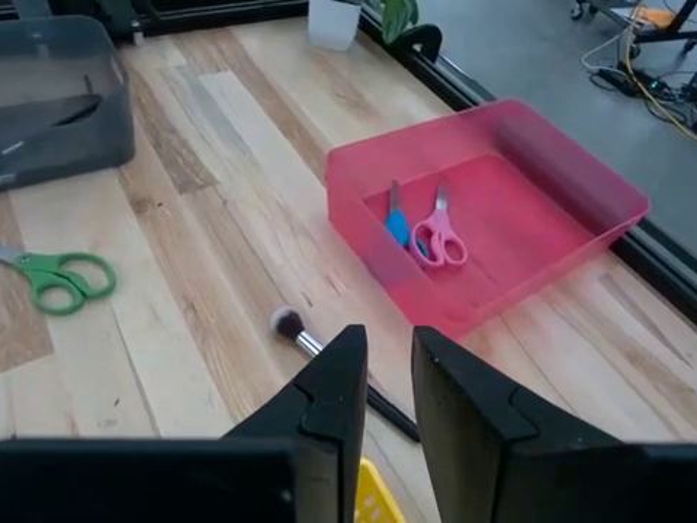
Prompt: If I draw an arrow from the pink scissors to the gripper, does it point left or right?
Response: left

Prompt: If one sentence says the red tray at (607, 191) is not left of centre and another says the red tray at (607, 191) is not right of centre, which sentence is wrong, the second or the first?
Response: the second

